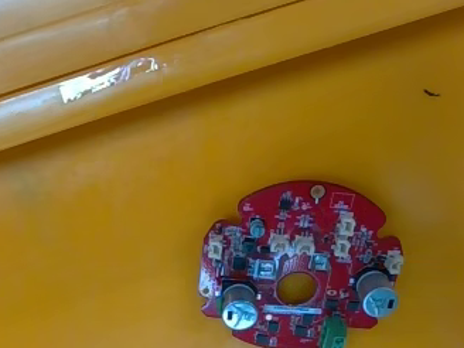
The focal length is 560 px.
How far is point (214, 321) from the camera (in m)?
0.272
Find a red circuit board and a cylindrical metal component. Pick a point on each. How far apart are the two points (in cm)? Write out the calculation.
Red circuit board: pixel (330, 234), depth ≈ 24.5 cm
Cylindrical metal component: pixel (239, 306), depth ≈ 24.5 cm
Difference across the image ≈ 5.1 cm
Depth difference = 24.5 - 24.5 = 0.0 cm
Distance = sqrt(difference across the image^2 + depth difference^2) = sqrt(5.1^2 + 0.0^2) = 5.1 cm
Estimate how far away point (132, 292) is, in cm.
26.4
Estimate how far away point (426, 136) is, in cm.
24.8
